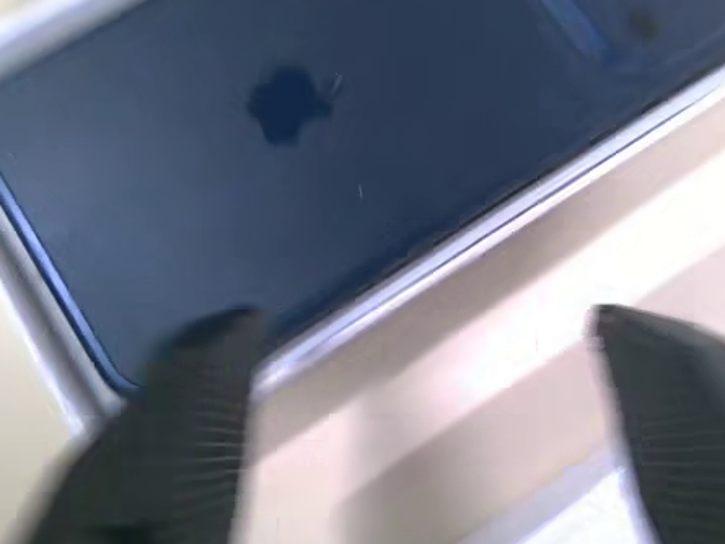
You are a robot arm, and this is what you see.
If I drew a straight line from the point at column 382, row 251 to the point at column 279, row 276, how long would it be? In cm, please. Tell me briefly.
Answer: Roughly 2 cm.
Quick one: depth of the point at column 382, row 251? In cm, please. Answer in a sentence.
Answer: That's 13 cm.
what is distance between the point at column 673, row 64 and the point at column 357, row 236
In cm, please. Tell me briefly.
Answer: About 8 cm apart.
